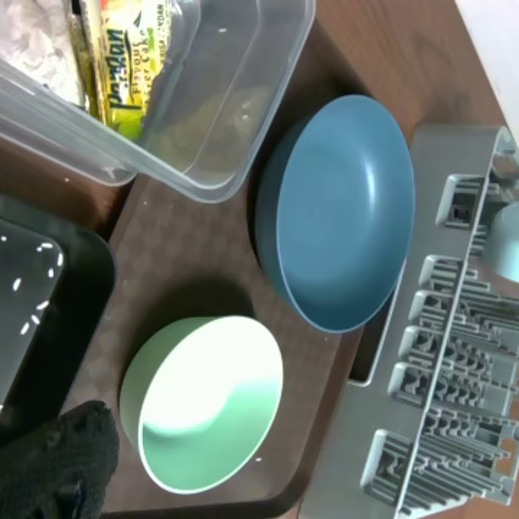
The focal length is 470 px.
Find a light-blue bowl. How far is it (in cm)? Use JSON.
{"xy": [336, 192], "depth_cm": 44.7}
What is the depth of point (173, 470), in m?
0.310
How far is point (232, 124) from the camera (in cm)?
24.4
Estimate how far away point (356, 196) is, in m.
0.465
